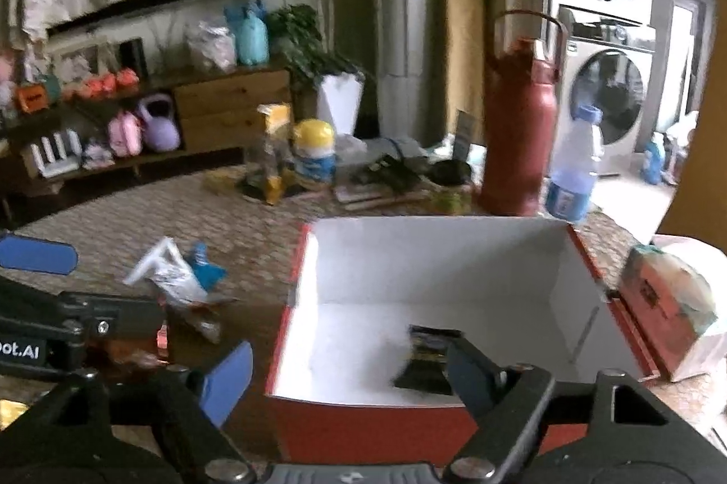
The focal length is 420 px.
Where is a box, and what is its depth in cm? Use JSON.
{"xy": [521, 287], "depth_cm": 44.5}
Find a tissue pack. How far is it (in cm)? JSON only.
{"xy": [684, 310], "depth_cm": 32.2}
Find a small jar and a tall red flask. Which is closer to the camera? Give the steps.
Small jar: pixel (449, 178), depth ~ 55.0 cm
Tall red flask: pixel (521, 80), depth ~ 49.7 cm
Compare the depths: 49.7 < 55.0
Closer to the camera: tall red flask
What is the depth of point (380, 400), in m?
0.361
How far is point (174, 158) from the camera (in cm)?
184.3
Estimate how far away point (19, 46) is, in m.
1.386
